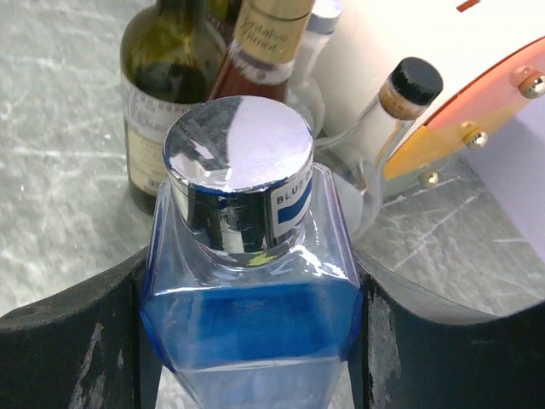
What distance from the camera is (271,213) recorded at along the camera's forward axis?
0.266 feet

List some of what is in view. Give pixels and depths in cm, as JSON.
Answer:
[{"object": "silver cap", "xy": [239, 145], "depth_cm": 8.2}, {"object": "blue square bottle", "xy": [250, 298], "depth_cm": 9.4}]

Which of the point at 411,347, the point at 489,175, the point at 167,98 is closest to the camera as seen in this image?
the point at 411,347

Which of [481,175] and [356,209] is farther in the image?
[481,175]

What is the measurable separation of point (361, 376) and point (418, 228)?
40.1 cm

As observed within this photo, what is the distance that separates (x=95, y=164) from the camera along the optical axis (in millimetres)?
398

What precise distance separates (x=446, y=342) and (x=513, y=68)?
302 millimetres

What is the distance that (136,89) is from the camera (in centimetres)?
24.2

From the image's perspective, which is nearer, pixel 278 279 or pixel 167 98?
pixel 278 279

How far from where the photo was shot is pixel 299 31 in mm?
152

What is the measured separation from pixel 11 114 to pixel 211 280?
0.423m

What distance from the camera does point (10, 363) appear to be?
0.184 ft

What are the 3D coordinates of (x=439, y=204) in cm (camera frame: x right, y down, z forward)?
(23.5, 0.1, 51.7)

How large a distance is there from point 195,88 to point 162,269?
0.573 ft

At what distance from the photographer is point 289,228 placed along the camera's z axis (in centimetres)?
9.0

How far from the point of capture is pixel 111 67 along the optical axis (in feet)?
1.539

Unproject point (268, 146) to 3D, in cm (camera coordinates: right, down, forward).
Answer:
(-0.1, -1.3, 8.1)

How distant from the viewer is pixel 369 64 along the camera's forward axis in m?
0.332
